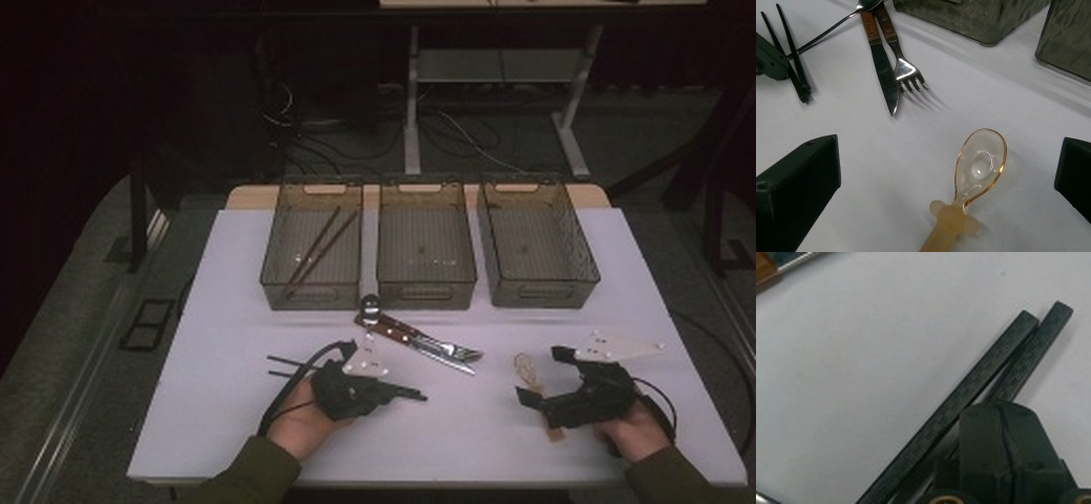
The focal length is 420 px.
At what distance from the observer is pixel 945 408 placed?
11.6 centimetres

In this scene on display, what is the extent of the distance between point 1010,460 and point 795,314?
88 millimetres

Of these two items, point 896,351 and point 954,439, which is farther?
point 896,351

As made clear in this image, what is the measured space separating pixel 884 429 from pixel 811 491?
0.082 ft

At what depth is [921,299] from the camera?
13.7cm

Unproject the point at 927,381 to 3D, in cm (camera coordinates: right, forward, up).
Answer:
(0.1, 12.3, -0.1)

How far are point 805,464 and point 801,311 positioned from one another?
0.164 ft

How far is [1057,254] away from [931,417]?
7.4cm

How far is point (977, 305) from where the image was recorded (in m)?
0.136

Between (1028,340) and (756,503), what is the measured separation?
88 mm

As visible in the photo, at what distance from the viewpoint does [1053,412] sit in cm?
11.7

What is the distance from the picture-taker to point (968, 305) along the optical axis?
0.136m

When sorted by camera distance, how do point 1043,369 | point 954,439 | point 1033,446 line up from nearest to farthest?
point 1033,446
point 954,439
point 1043,369

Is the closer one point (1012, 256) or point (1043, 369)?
point (1043, 369)

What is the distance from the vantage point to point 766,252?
0.459ft

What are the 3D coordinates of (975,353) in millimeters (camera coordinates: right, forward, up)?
(16, 127, 7)

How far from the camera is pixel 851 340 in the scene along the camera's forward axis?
13.1cm

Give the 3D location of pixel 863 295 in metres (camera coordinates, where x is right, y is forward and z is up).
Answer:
(-0.019, 0.139, 0.026)

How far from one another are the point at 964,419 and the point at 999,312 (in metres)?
0.054

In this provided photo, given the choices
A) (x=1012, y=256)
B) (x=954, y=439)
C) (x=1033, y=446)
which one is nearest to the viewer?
(x=1033, y=446)

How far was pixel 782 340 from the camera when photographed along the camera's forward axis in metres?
0.132

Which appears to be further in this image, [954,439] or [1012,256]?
[1012,256]

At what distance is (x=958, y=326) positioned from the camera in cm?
13.2
